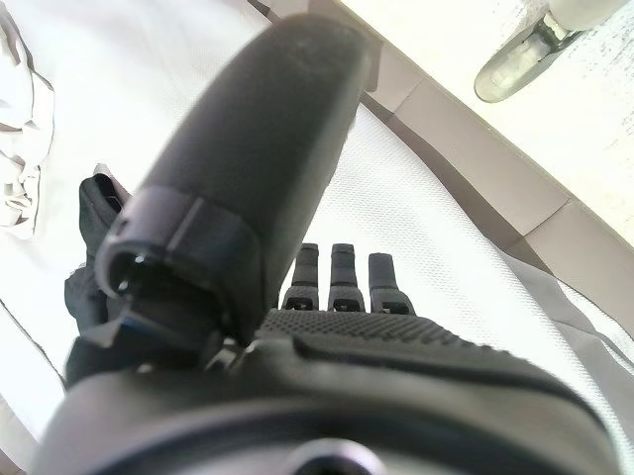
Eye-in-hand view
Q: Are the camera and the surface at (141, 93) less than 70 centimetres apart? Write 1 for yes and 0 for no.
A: 1
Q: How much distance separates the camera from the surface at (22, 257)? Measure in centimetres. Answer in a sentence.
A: In camera coordinates, the surface at (22, 257) has a depth of 48.1 centimetres.
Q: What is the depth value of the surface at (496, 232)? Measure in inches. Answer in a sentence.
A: In camera coordinates, the surface at (496, 232) has a depth of 15.0 inches.
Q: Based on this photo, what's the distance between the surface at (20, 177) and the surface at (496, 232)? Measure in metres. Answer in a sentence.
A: As the crow flies, the surface at (20, 177) to the surface at (496, 232) is 0.644 metres.
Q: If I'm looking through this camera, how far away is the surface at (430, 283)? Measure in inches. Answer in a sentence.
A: The surface at (430, 283) appears at a camera distance of 11.5 inches.
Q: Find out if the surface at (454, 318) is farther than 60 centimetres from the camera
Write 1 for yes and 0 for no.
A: 0
